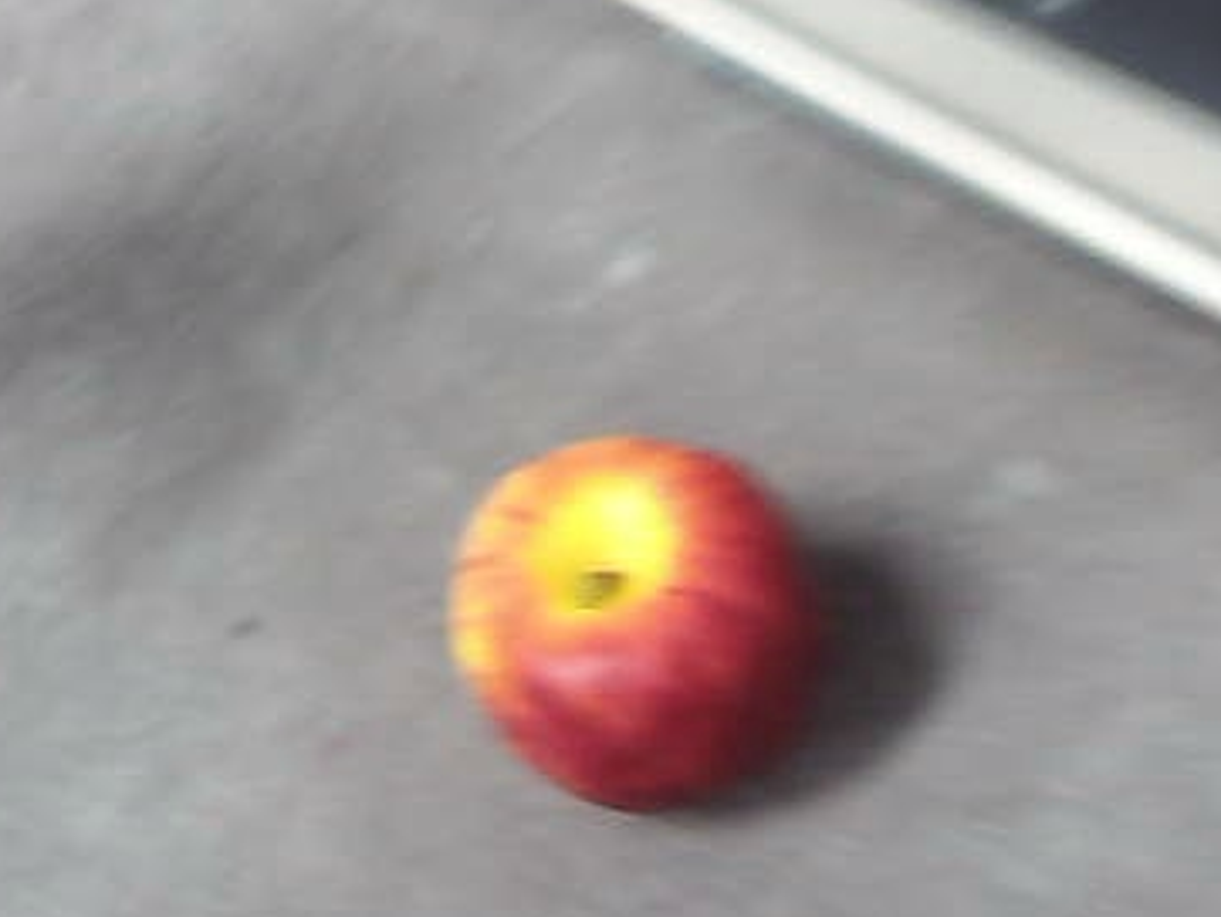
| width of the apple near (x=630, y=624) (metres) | 0.068 |
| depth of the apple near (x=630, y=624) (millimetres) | 278 |
